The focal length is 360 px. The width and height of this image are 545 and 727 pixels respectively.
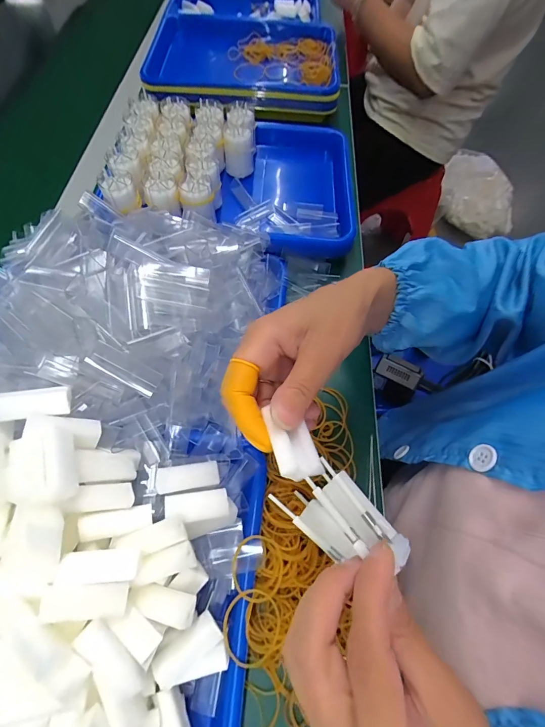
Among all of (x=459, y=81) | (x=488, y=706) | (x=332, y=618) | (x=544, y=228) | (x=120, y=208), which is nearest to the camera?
(x=332, y=618)

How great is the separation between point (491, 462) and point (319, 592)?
15.7 cm

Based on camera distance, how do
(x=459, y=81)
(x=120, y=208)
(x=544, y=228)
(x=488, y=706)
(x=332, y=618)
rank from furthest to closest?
(x=544, y=228) > (x=459, y=81) > (x=120, y=208) > (x=488, y=706) > (x=332, y=618)

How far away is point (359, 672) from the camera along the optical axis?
0.143 meters

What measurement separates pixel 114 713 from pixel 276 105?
0.797 meters

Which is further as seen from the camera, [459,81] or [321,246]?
[459,81]

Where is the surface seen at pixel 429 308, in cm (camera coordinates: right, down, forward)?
(12.4, -4.3, 28.1)

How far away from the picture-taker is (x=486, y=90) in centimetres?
89.0

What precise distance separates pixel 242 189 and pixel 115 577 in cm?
48.4

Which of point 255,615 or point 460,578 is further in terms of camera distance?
point 255,615

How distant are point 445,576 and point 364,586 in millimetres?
129

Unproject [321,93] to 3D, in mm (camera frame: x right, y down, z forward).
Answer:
(85, -465, 615)

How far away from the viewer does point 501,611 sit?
206 mm

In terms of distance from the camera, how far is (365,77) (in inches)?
42.01

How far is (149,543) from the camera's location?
0.238 m

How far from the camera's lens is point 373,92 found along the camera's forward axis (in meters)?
0.995

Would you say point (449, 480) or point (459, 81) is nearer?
point (449, 480)

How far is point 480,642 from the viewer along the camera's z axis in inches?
8.26

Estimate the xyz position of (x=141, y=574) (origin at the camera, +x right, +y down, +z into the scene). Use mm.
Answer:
(-87, 140, 236)

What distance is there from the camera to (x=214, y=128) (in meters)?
0.495

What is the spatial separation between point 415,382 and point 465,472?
1.202 feet

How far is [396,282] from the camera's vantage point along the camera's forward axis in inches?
10.50

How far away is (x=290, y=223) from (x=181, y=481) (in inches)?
14.21
